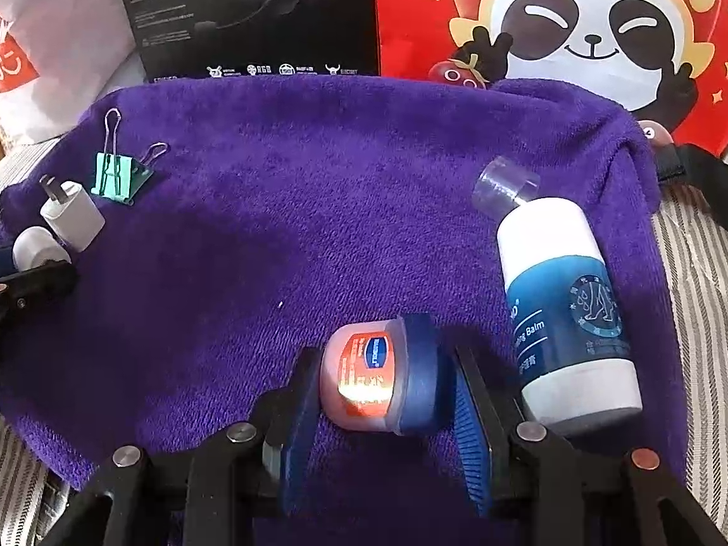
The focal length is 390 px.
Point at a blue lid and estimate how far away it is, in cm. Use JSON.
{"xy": [418, 419], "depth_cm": 9.7}
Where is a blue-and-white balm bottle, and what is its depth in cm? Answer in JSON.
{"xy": [573, 353], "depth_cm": 9.1}
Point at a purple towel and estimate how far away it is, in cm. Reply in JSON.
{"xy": [306, 207], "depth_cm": 17.3}
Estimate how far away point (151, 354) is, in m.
0.130
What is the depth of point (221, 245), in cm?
16.2
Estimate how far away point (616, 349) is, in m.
0.089
